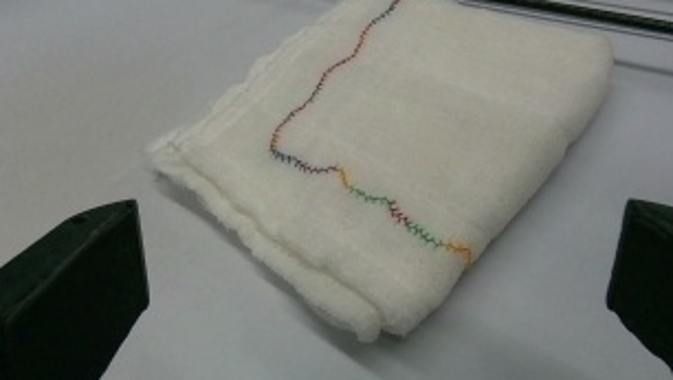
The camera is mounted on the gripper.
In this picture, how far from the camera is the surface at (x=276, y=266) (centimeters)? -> About 15.6cm.
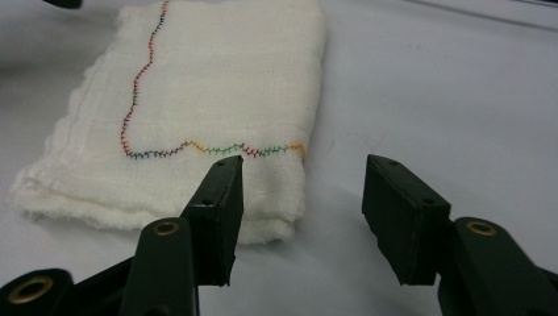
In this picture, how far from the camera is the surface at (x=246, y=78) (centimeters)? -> About 14.4cm.
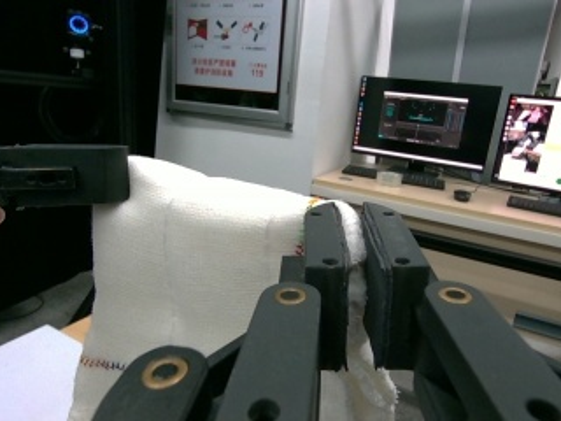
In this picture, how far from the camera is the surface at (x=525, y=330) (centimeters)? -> About 124.2cm.
